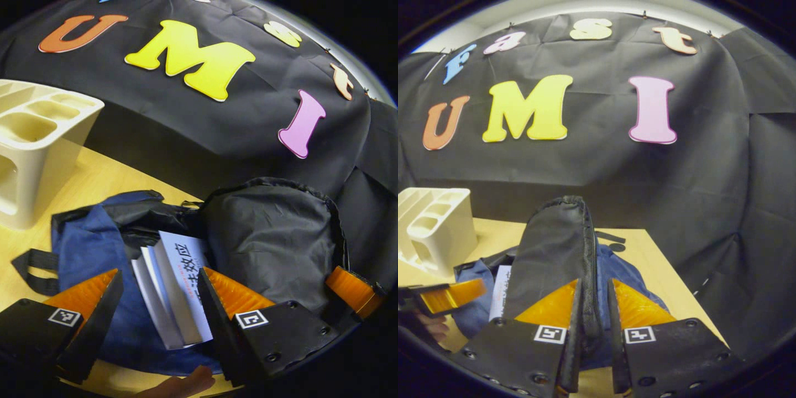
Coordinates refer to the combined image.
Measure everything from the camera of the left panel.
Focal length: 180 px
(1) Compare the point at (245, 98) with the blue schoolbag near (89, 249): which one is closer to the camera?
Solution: blue schoolbag near (89, 249)
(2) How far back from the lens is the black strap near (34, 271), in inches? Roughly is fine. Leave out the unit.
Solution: 4
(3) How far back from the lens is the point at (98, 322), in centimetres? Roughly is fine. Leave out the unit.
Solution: 6
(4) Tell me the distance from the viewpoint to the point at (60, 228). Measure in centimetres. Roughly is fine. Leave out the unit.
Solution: 16
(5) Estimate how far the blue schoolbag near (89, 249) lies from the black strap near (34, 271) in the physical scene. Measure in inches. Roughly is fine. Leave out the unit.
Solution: 3
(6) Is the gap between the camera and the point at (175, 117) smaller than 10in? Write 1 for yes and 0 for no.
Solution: 0
